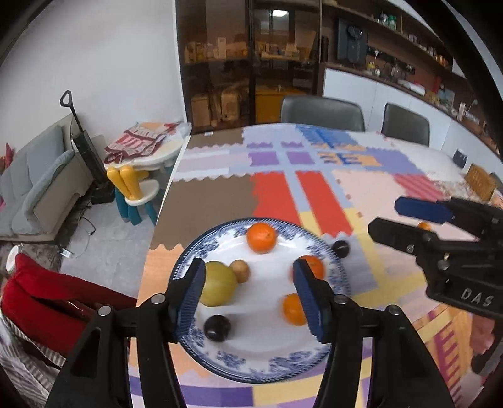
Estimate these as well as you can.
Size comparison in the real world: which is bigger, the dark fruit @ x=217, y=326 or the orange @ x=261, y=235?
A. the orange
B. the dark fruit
A
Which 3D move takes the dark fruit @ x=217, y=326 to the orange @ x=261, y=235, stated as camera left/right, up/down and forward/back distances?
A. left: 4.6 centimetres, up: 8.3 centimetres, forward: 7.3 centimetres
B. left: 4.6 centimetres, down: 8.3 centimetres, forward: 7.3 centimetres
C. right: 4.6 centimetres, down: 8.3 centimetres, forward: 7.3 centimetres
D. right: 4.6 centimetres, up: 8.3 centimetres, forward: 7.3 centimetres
D
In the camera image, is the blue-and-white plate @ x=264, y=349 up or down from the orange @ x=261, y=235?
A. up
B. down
B
